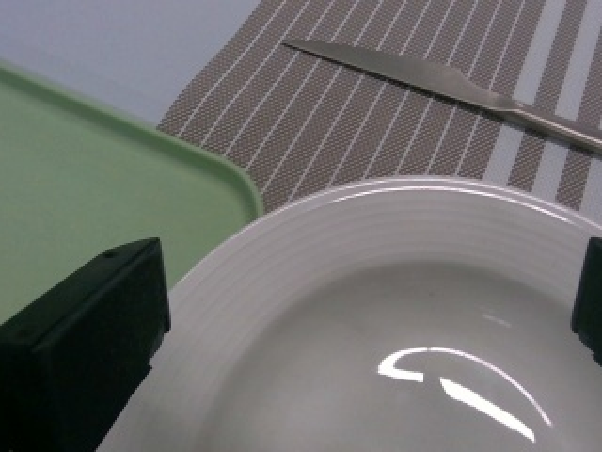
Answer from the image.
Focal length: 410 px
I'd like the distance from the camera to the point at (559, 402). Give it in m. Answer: 0.140 m.
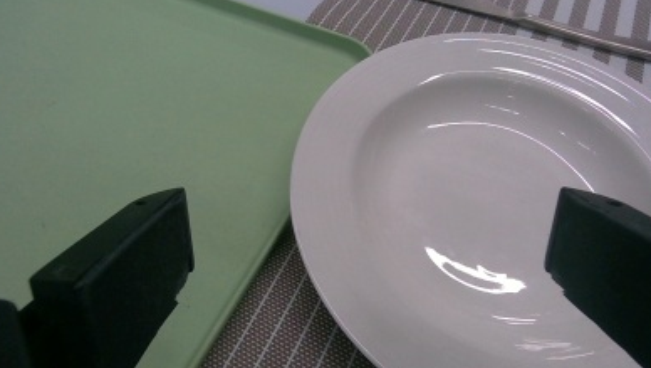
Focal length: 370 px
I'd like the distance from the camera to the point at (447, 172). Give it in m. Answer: 0.209 m.
